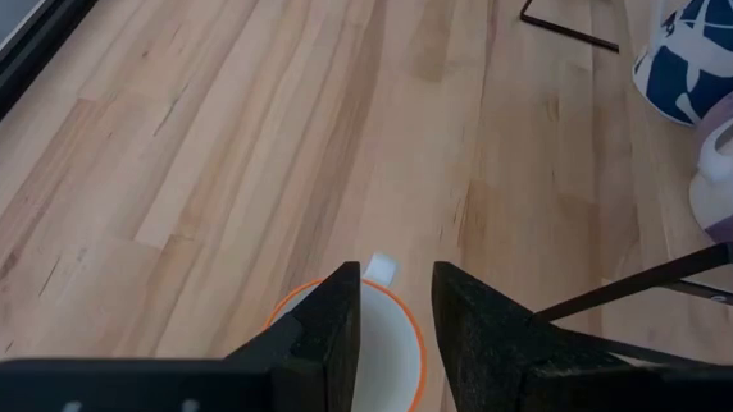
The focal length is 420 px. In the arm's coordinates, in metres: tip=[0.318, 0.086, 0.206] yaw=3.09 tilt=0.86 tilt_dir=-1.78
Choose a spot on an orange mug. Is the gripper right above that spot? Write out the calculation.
Orange mug: pixel (400, 361)
Where the gripper would land: (325, 382)
Gap right in the image ≈ 0.029 m
Gap up in the image ≈ 0.000 m
Image right, in the arm's axes = (cos(yaw), sin(yaw)) = (cos(3.09), sin(3.09)) = (-0.999, 0.052)
Image up, in the arm's axes = (-sin(yaw), cos(yaw)) = (-0.052, -0.999)
Move = gap right · image right + gap up · image up = 0.029 · (-0.999, 0.052) + 0.000 · (-0.052, -0.999) = (-0.029, 0.002) m
Target = tip + move = (0.318, 0.086) + (-0.029, 0.002) = (0.289, 0.088) m
Length of the move = √((-0.029)² + 0.002²) = 0.029 m
Lined up (within 0.02 m)? 0.029 ≥ 0.02, so no
